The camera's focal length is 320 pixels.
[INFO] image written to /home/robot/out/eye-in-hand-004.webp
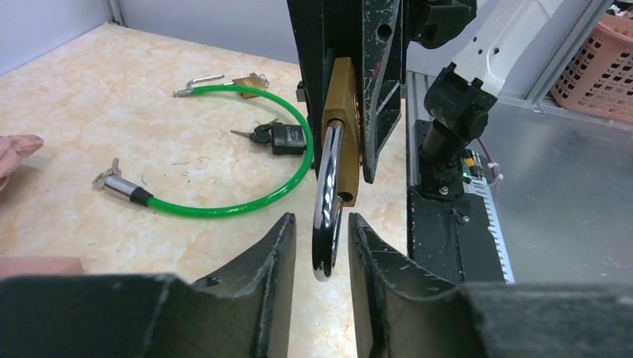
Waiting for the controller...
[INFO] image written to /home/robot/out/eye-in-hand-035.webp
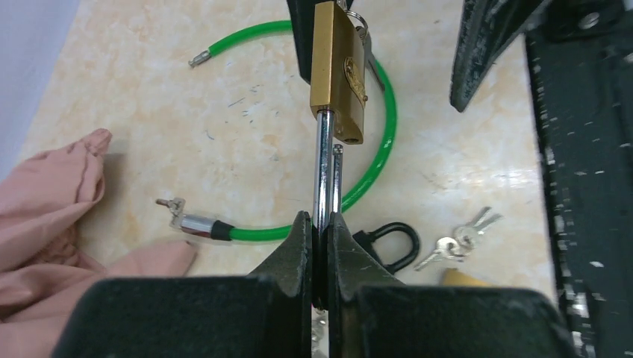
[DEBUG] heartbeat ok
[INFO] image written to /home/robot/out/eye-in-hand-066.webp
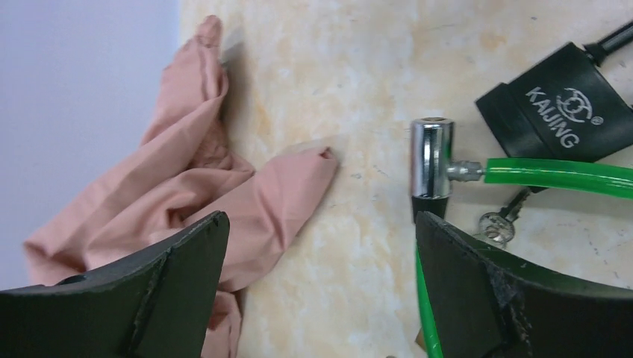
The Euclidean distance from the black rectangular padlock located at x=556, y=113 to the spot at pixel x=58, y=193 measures 57.7 cm.
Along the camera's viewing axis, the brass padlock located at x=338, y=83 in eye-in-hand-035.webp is 12.9 cm out.
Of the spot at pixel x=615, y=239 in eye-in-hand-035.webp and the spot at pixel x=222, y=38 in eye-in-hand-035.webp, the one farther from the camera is the spot at pixel x=222, y=38 in eye-in-hand-035.webp.
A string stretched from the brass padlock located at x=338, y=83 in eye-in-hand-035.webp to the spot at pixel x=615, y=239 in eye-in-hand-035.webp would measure 28.2 cm.
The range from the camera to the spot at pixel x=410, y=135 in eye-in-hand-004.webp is 58.8 cm.
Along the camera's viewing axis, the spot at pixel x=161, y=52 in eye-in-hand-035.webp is 48.2 cm out.
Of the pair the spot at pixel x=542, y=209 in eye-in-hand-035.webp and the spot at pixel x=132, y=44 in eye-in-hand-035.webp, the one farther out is the spot at pixel x=132, y=44 in eye-in-hand-035.webp.
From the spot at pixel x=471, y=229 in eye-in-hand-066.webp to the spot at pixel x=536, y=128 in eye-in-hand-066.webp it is 7.4 cm.
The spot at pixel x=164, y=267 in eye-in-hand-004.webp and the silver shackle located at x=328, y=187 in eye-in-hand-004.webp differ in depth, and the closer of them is the silver shackle located at x=328, y=187 in eye-in-hand-004.webp.
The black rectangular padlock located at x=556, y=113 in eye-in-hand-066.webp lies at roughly 14.4 cm from the camera.
